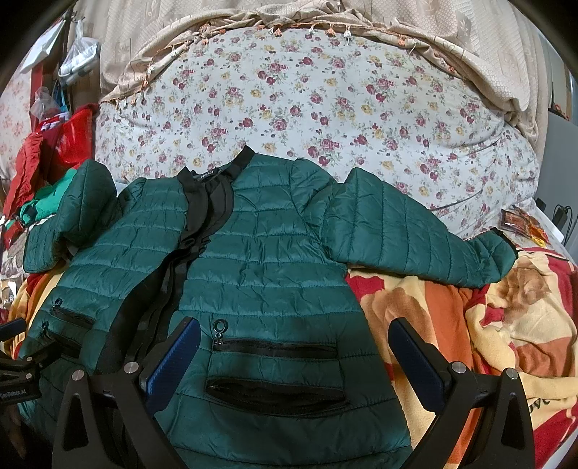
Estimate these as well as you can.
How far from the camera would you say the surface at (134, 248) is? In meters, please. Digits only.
0.288
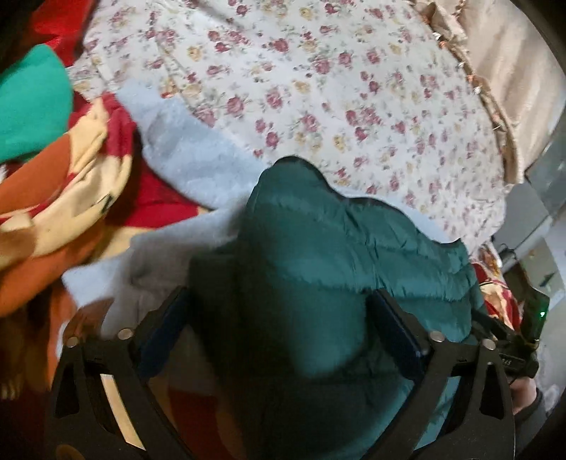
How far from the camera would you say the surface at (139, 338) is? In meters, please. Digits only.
0.060
